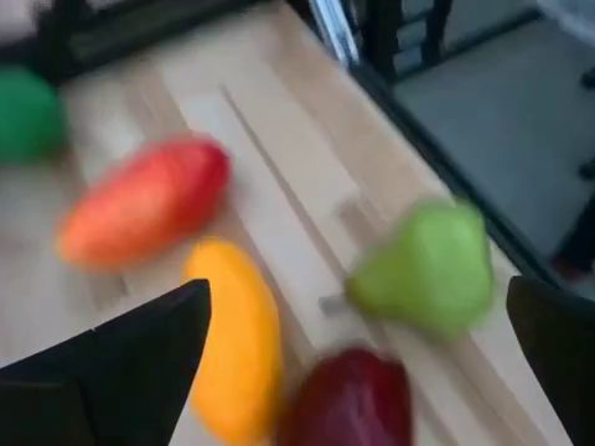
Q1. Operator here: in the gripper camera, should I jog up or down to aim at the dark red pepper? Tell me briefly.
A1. Down in the wrist-cam view.

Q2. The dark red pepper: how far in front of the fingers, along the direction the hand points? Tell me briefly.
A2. About 4.9 cm.

